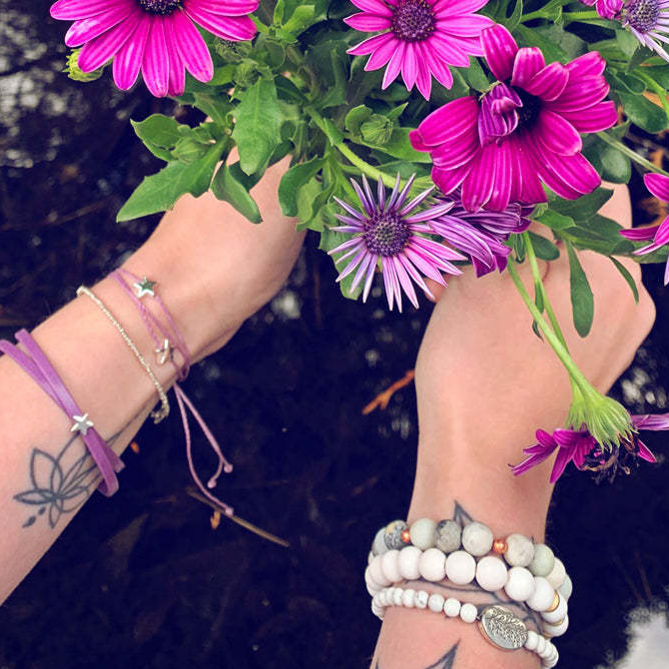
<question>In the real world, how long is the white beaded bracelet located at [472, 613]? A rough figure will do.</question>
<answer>Approximately 64 millimetres</answer>
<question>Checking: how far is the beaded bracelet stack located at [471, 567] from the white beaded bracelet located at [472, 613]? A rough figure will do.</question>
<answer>Approximately 16 millimetres</answer>
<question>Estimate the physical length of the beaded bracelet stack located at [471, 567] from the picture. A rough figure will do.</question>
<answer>Approximately 73 millimetres</answer>
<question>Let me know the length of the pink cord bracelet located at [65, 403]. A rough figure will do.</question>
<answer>Approximately 70 millimetres</answer>
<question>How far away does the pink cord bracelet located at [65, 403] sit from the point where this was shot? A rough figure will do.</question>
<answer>Approximately 430 millimetres</answer>
